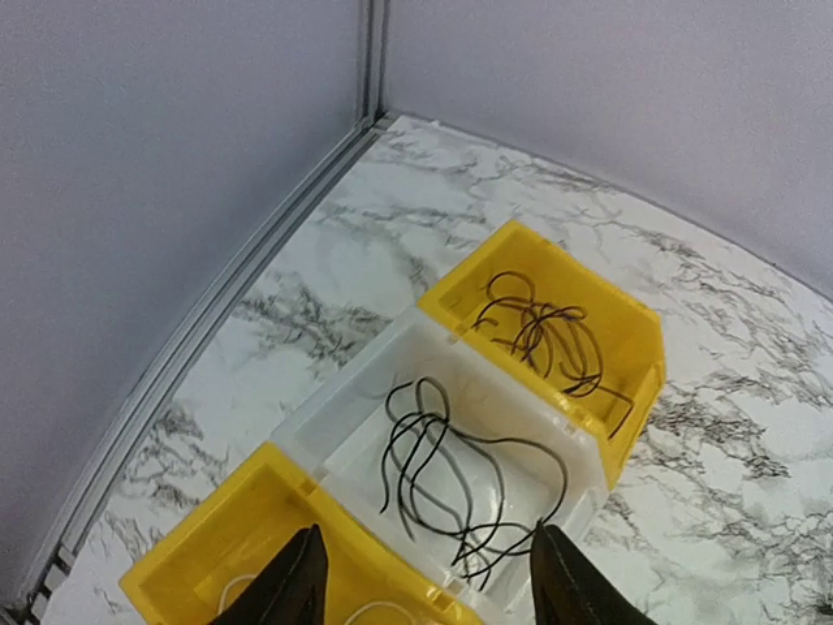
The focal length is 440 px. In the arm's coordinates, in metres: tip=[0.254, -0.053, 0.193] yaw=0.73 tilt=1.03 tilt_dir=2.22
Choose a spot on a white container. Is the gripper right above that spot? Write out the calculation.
White container: pixel (336, 435)
Spot straight below the gripper: (400, 567)
Error right in the picture ~ -0.040 m
Error up in the picture ~ 0.087 m
Picture right, in the arm's axes = (cos(yaw), sin(yaw)) = (cos(0.73), sin(0.73)) = (0.745, 0.667)
Picture up, in the arm's axes = (-sin(yaw), cos(yaw)) = (-0.667, 0.745)
Move = error right * picture right + error up * picture up = -0.040 * (0.745, 0.667) + 0.087 * (-0.667, 0.745) = (-0.088, 0.038) m
Goal = tip + move = (0.254, -0.053) + (-0.088, 0.038) = (0.166, -0.015) m
Distance to move = sqrt((-0.088)**2 + 0.038**2) = 0.096 m
Lined up (within 0.02 m)? 0.096 >= 0.02, so no
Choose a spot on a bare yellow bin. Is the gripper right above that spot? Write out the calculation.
Bare yellow bin: pixel (626, 328)
Spot straight below the gripper: (400, 567)
Error right in the picture ~ 0.172 m
Error up in the picture ~ 0.163 m
Picture right, in the arm's axes = (cos(yaw), sin(yaw)) = (cos(0.73), sin(0.73)) = (0.745, 0.667)
Picture up, in the arm's axes = (-sin(yaw), cos(yaw)) = (-0.667, 0.745)
Move = error right * picture right + error up * picture up = 0.172 * (0.745, 0.667) + 0.163 * (-0.667, 0.745) = (0.019, 0.236) m
Goal = tip + move = (0.254, -0.053) + (0.019, 0.236) = (0.273, 0.183) m
Distance to move = sqrt(0.019**2 + 0.236**2) = 0.237 m
Lined up (within 0.02 m)? 0.237 >= 0.02, so no
